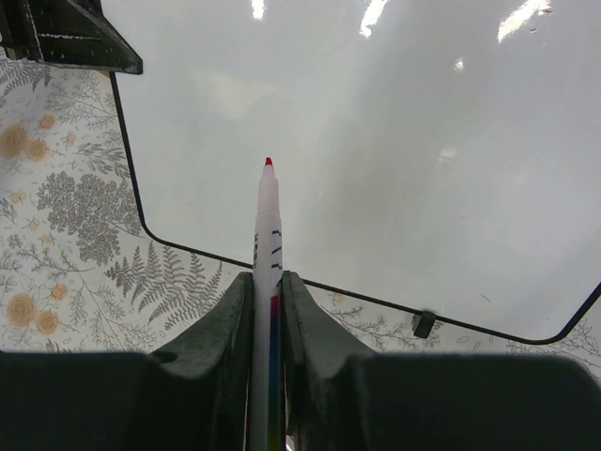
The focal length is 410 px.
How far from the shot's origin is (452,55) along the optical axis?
256 mm

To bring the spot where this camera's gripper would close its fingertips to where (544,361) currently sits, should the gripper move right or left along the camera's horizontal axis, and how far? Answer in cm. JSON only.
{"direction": "right", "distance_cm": 3.3}

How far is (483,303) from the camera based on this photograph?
366mm

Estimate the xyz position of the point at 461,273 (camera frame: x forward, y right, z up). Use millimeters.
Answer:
(353, 135, -41)

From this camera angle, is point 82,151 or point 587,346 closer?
point 587,346

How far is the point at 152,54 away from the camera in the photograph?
1.011 ft

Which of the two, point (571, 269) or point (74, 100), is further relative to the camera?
point (74, 100)

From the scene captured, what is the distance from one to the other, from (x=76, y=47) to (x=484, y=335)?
448 millimetres

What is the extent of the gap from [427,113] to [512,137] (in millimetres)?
56

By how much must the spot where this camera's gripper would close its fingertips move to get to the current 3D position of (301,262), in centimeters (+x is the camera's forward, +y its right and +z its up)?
(25.7, 1.3, -1.7)

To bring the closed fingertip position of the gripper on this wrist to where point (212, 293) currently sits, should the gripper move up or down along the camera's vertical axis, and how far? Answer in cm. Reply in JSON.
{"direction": "down", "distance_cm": 5.6}

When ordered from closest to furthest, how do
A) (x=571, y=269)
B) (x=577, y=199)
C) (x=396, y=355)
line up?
(x=396, y=355), (x=577, y=199), (x=571, y=269)

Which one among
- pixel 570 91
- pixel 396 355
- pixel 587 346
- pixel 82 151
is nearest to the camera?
pixel 396 355

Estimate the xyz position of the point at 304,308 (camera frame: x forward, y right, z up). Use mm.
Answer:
(104, 1, -21)

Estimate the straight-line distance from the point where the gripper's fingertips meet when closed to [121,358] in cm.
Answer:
11.6

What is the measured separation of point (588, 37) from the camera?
0.766 ft

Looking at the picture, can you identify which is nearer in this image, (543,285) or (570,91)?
(570,91)

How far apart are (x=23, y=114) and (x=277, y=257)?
538 millimetres

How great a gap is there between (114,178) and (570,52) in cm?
45.0

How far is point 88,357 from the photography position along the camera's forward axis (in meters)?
0.033

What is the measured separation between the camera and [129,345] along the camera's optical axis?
0.446 m

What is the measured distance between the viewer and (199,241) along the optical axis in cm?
43.7

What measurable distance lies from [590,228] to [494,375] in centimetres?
32.6

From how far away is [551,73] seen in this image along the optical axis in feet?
0.815

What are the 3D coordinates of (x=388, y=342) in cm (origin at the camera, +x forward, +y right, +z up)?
(41.8, 8.8, -11.9)

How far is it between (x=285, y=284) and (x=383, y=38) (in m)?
0.198

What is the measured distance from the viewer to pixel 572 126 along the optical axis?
0.263m
